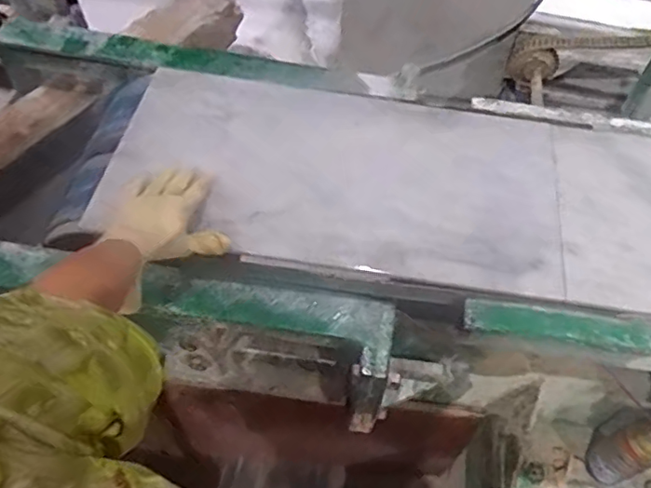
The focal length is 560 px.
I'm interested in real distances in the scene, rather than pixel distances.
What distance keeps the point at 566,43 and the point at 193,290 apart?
118.3cm

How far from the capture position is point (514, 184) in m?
0.740

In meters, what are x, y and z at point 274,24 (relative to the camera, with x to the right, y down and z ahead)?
(-0.136, -0.594, 1.537)

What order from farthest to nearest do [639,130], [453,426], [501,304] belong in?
[453,426] → [639,130] → [501,304]

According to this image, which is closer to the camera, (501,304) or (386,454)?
(501,304)

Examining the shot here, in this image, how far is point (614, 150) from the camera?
2.558ft

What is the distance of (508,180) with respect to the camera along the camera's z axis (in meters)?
0.741

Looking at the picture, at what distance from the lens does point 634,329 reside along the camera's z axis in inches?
25.63

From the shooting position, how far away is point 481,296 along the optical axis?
672 millimetres

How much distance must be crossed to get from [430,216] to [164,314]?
1.156 feet

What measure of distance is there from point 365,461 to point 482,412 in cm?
35.9

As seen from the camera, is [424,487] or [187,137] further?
[424,487]

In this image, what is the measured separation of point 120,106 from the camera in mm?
834

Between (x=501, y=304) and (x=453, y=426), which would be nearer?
(x=501, y=304)

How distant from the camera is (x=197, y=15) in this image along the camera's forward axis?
964 millimetres

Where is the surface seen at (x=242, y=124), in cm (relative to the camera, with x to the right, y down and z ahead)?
(-11.5, -16.8, 79.9)

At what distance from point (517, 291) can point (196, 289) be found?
390 millimetres

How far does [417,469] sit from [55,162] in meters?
0.888

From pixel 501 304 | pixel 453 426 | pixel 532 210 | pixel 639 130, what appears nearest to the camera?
pixel 501 304

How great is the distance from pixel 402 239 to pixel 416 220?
3.3 cm

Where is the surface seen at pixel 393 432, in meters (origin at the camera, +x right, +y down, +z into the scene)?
(0.142, 0.389, 1.160)

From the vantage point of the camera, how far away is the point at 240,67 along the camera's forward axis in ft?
2.944

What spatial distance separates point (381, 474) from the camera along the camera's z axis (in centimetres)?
116.2
